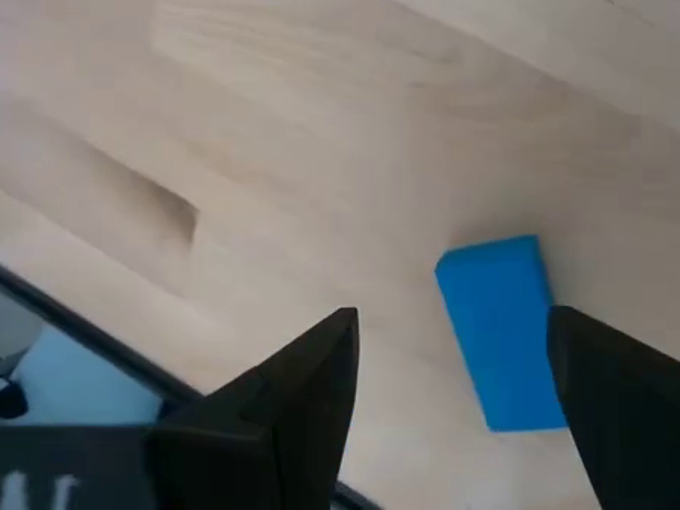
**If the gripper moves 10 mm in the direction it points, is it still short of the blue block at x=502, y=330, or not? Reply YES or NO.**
YES

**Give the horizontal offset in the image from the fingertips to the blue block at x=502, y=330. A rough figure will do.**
2 cm right

